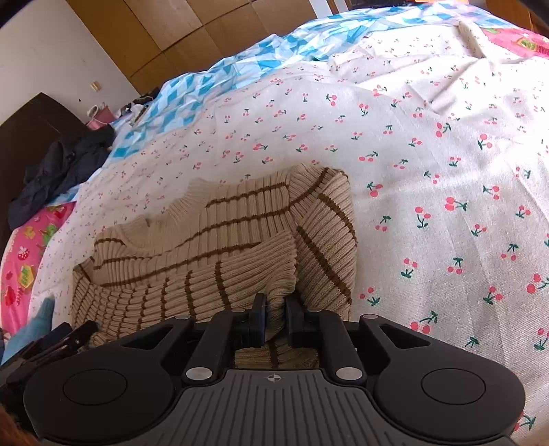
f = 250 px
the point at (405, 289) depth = 5.6 inches
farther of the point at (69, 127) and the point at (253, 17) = the point at (253, 17)
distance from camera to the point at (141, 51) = 60.4 inches
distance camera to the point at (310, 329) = 3.5 inches
